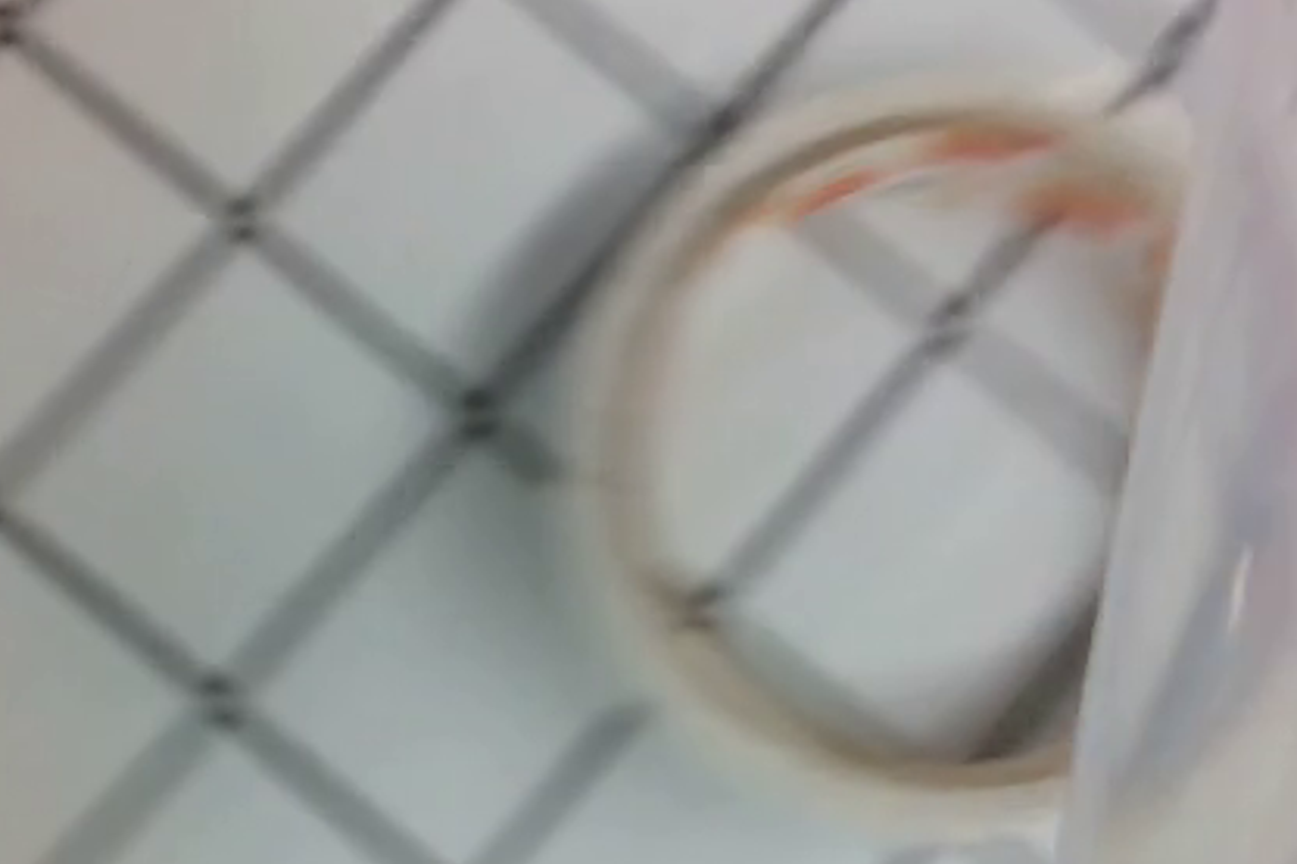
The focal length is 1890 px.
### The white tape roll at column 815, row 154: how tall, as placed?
1.9 centimeters

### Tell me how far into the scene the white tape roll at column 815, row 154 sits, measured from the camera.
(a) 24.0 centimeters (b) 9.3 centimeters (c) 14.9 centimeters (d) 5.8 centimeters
(a)

